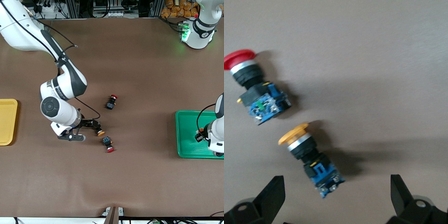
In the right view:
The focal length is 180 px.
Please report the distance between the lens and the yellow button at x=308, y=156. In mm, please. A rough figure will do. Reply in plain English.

Looks like 195 mm.

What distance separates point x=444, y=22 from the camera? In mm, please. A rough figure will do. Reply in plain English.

I'd estimate 161 mm.

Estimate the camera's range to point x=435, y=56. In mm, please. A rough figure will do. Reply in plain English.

Point x=435, y=56 sits about 169 mm away.

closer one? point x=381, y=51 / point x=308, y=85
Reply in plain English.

Point x=381, y=51 is closer.

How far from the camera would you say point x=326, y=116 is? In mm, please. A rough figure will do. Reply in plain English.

That's 214 mm.

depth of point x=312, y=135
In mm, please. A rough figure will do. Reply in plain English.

225 mm, roughly.

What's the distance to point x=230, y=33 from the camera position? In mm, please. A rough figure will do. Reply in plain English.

Estimated at 225 mm.

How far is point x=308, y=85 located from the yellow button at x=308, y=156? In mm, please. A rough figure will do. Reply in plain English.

81 mm

